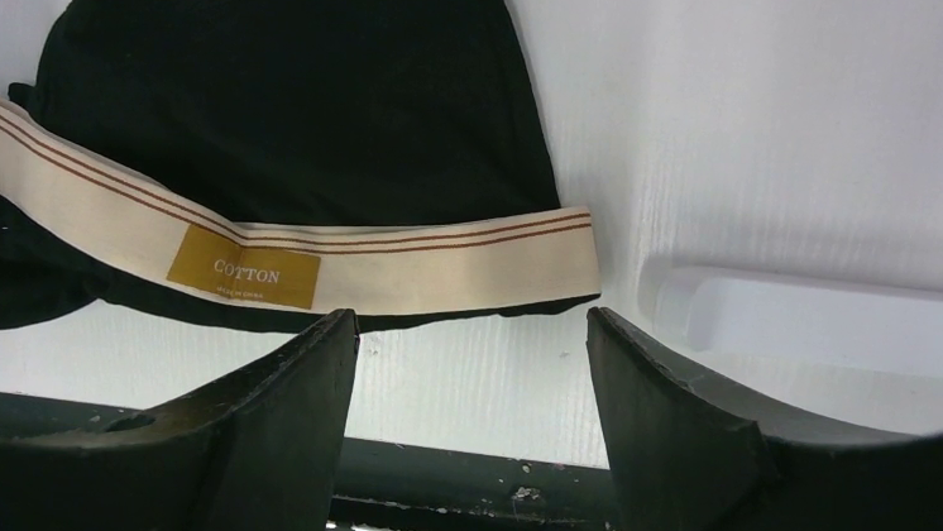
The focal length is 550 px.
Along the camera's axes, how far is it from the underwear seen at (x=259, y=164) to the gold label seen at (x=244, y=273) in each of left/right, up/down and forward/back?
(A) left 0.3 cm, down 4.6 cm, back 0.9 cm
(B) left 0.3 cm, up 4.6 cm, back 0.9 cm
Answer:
(A) left 0.3 cm, down 4.6 cm, back 0.9 cm
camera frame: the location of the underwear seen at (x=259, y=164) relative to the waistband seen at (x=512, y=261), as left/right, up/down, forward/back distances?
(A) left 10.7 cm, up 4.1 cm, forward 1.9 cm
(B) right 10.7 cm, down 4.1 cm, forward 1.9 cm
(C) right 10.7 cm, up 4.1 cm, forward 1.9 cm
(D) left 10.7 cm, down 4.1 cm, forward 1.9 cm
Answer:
(A) left 10.7 cm, up 4.1 cm, forward 1.9 cm
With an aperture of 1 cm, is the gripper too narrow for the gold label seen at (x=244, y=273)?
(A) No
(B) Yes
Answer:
(B) Yes
